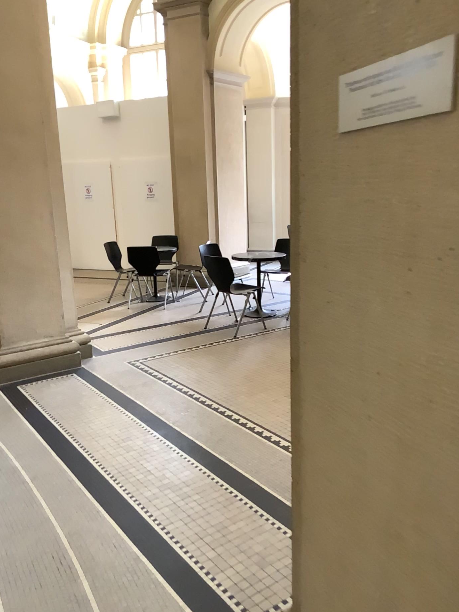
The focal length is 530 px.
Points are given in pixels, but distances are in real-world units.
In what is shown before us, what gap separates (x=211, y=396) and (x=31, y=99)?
271 centimetres

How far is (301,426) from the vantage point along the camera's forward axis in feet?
3.74

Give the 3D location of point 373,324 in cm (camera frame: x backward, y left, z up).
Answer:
(-82, -22, -3)

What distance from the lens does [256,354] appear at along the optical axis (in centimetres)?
472

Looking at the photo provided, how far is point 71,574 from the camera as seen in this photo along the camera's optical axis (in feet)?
6.83

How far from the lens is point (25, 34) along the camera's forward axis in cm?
408

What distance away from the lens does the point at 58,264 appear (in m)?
4.53

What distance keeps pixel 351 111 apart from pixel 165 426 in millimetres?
2856

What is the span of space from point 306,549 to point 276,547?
1.14 m

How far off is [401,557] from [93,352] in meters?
4.43

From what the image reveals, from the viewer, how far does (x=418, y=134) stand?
2.26 ft

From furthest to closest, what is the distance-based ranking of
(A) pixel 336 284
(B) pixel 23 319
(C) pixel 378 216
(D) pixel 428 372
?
1. (B) pixel 23 319
2. (A) pixel 336 284
3. (C) pixel 378 216
4. (D) pixel 428 372

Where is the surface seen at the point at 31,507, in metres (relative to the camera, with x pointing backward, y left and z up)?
(-2.55, 0.95, -0.97)

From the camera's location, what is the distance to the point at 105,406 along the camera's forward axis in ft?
12.3

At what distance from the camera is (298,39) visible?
1.01m

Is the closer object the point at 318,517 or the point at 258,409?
the point at 318,517

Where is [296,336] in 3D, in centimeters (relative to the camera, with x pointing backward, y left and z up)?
(-114, -14, -7)

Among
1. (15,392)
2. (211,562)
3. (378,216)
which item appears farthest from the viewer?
(15,392)

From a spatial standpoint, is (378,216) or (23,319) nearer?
(378,216)

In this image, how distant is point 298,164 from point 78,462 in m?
2.39

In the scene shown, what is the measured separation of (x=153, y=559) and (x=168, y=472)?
0.70 meters

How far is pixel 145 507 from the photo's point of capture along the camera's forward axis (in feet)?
8.24
